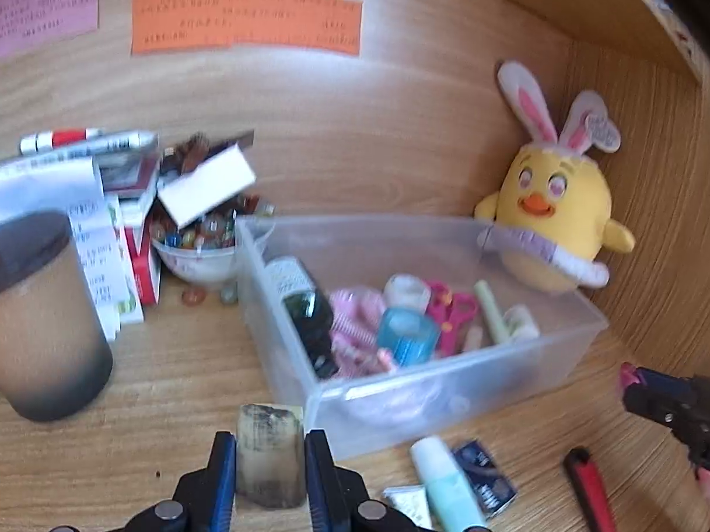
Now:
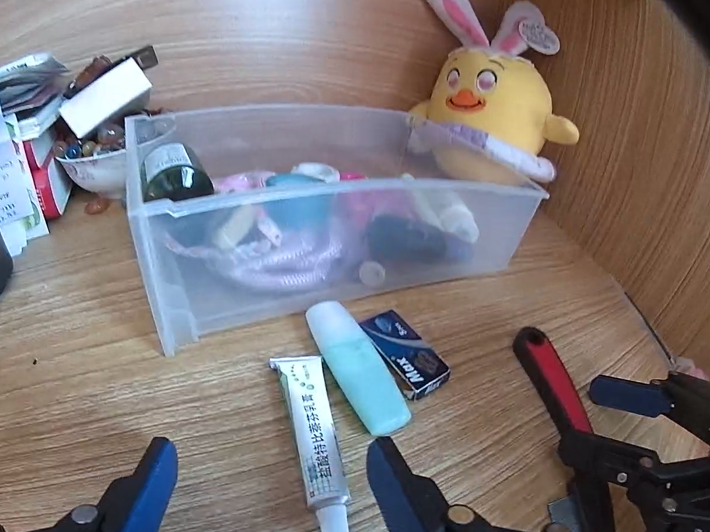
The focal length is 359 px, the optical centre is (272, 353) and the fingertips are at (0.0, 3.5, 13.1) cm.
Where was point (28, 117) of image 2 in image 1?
[131, 202]
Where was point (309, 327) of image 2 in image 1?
[412, 459]
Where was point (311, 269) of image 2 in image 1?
[416, 407]
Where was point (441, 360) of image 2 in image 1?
[511, 484]
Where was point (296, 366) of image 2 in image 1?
[406, 497]
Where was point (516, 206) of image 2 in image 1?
[582, 338]
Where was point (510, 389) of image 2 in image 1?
[558, 503]
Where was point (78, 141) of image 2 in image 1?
[177, 229]
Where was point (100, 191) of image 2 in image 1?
[197, 282]
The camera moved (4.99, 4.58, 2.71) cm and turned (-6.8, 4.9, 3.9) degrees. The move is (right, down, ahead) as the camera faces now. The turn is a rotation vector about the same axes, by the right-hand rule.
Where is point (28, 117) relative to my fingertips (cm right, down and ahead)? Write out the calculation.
Same point in image 1: (131, 202)
Lens distortion: too large to triangulate
Depth by eye ≈ 16.8 cm
Right of the camera ≈ -17.3 cm
Down from the camera ≈ -16.8 cm
Offset = (right, down, depth) − fingertips = (-17.3, -16.8, 16.8) − (0.0, 3.5, 13.1) = (-17.3, -20.3, 3.7) cm
Would the fingertips close on that exact spot? no
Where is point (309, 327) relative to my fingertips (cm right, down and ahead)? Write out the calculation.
Same point in image 1: (412, 459)
Lens distortion: too large to triangulate
Depth by eye ≈ 17.4 cm
Right of the camera = (x − centre x) × depth ÷ focal length = (309 − 272) × 17.4 ÷ 359 = 1.8 cm
Down from the camera = (y − centre y) × depth ÷ focal length = (327 − 353) × 17.4 ÷ 359 = -1.3 cm
Offset = (right, down, depth) − fingertips = (1.8, -1.3, 17.4) − (0.0, 3.5, 13.1) = (1.8, -4.8, 4.3) cm
Would the fingertips close on that exact spot? no
